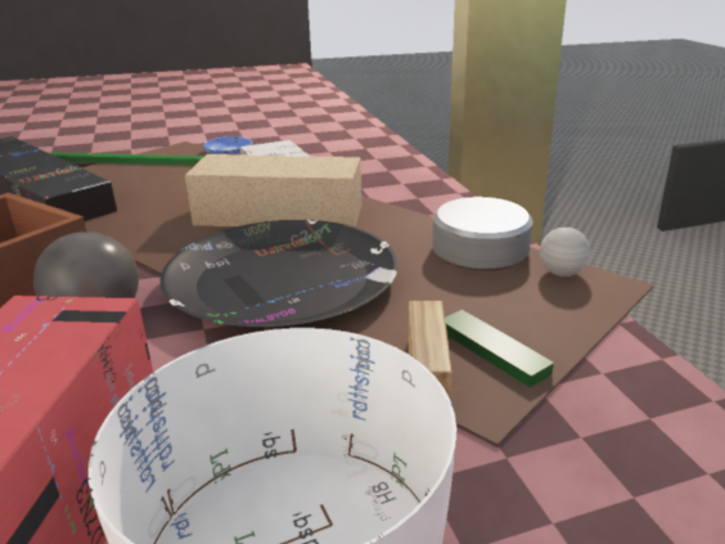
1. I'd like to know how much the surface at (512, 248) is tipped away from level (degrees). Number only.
90
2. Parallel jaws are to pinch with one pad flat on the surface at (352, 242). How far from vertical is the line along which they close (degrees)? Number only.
24
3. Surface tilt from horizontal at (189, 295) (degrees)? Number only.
22
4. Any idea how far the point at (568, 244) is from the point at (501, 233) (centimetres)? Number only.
5
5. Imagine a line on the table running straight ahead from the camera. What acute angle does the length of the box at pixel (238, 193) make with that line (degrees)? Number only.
83
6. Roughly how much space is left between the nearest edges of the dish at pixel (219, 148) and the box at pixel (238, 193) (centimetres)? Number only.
14
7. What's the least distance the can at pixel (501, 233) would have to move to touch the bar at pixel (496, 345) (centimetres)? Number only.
8
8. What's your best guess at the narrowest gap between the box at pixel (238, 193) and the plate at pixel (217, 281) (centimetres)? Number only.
1
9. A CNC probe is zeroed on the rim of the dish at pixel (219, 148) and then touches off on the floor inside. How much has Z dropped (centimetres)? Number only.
1
